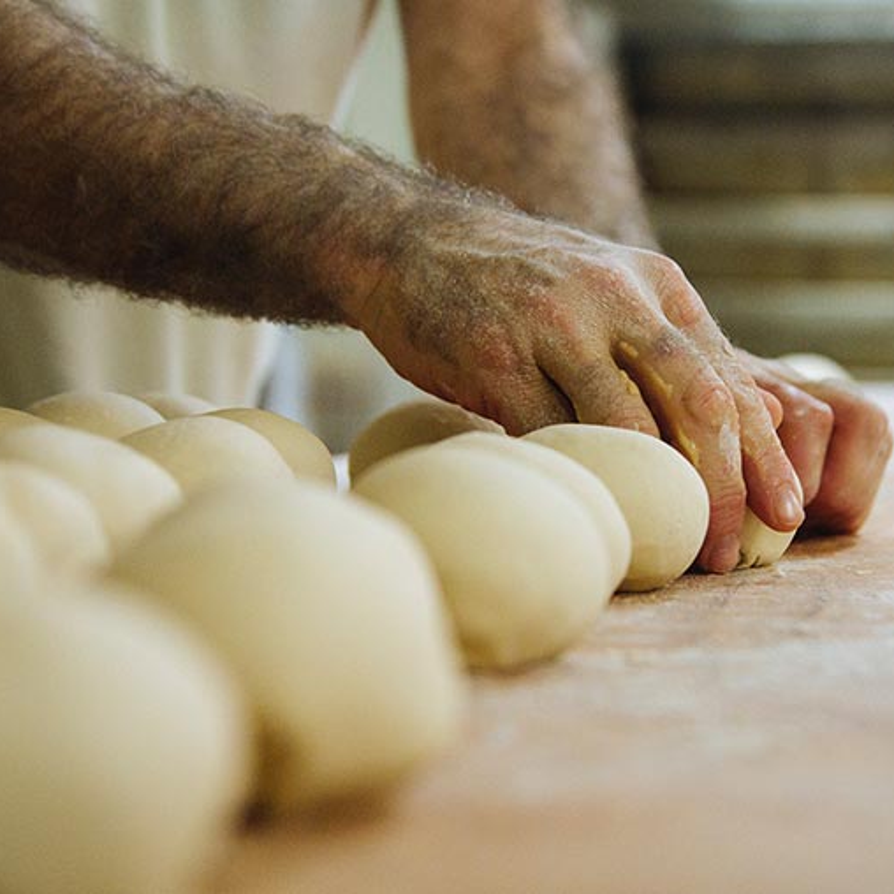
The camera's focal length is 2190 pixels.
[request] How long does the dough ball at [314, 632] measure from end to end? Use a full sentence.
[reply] Lengthwise, the dough ball at [314, 632] comes in at around 9.5 centimeters.
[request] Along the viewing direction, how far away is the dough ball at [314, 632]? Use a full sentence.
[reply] The camera is separated from the dough ball at [314, 632] by 59.8 centimeters.
